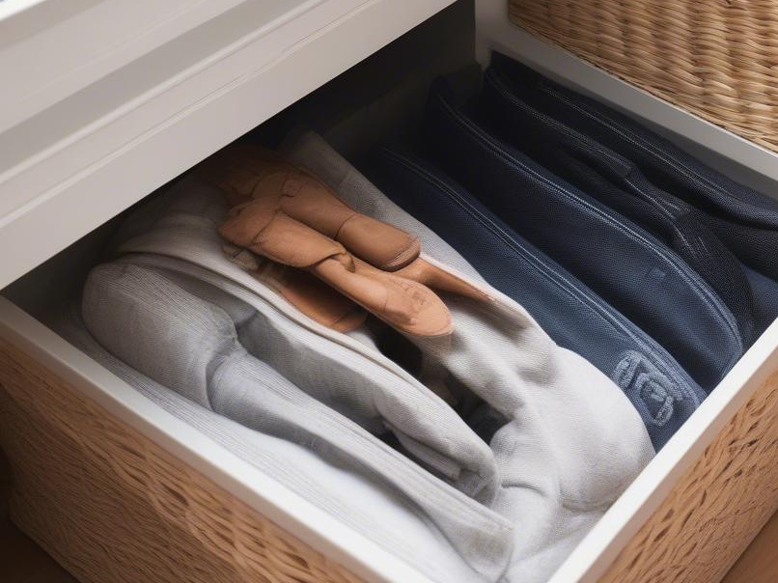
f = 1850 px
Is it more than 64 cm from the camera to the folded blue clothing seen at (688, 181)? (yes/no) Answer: Yes.
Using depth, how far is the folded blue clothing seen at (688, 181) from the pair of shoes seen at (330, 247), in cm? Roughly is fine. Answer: 30 cm.
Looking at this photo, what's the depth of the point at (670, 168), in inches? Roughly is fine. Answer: 53 in.
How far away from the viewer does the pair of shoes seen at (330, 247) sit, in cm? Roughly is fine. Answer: 118 cm.
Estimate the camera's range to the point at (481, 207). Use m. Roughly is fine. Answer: 1.30 m.
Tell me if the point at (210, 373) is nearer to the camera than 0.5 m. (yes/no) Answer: No.
